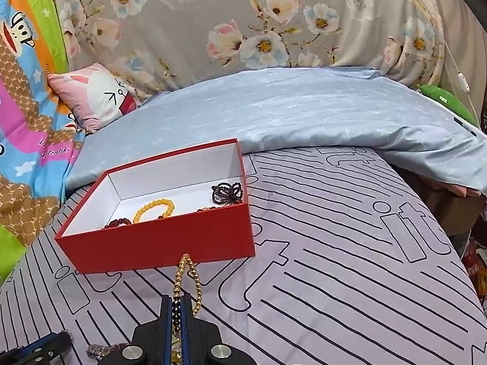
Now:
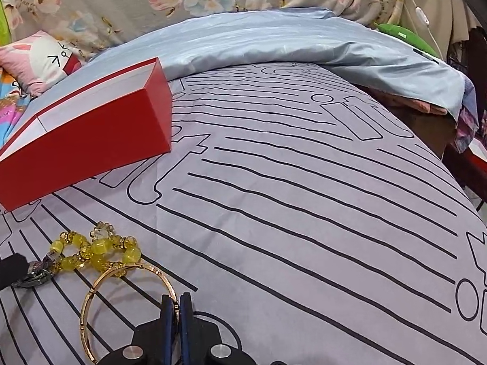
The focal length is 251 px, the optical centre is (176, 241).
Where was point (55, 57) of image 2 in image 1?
[112, 94]
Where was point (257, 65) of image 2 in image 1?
[321, 150]
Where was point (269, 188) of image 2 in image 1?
[338, 312]
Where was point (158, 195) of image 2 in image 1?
[248, 304]
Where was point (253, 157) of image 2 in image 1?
[326, 277]
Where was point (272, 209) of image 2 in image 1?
[339, 331]
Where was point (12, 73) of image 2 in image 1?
[68, 104]
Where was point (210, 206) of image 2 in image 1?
[292, 324]
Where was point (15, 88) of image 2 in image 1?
[72, 121]
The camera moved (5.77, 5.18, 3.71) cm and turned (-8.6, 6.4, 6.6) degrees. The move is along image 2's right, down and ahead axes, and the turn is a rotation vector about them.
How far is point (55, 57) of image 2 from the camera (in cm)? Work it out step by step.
In image 1: (112, 94)
Lens distortion: too large to triangulate
Depth ≈ 76.6 cm
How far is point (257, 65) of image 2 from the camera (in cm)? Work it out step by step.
In image 1: (321, 150)
Lens distortion: too large to triangulate
Depth ≈ 33.0 cm
